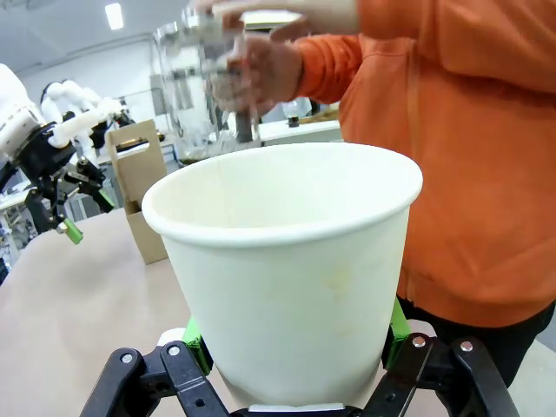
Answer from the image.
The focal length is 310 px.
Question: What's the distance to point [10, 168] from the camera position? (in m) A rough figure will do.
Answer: Estimated at 0.34 m.

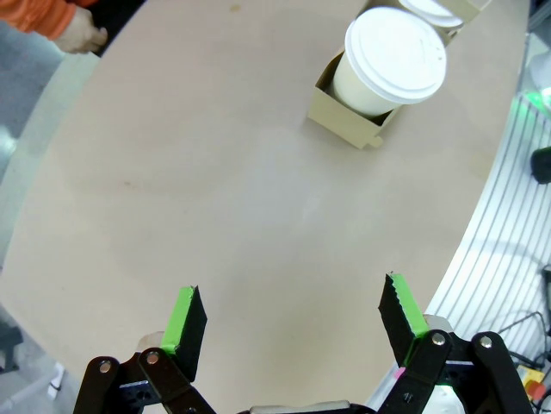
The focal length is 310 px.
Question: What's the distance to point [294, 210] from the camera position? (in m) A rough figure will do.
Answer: Estimated at 0.39 m.

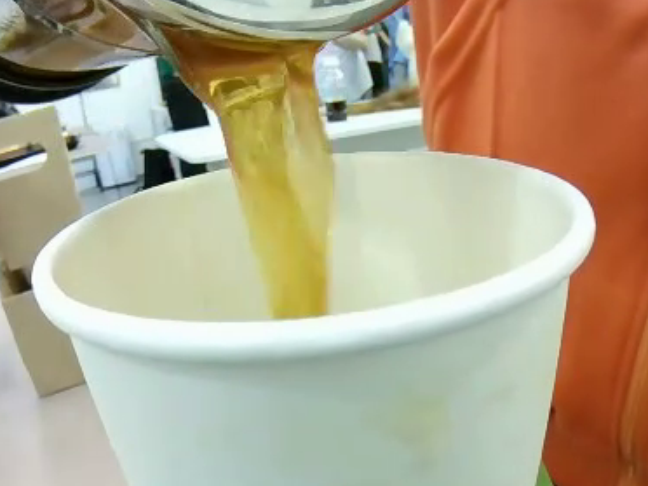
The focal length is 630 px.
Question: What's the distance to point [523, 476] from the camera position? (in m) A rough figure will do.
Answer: Estimated at 0.09 m.

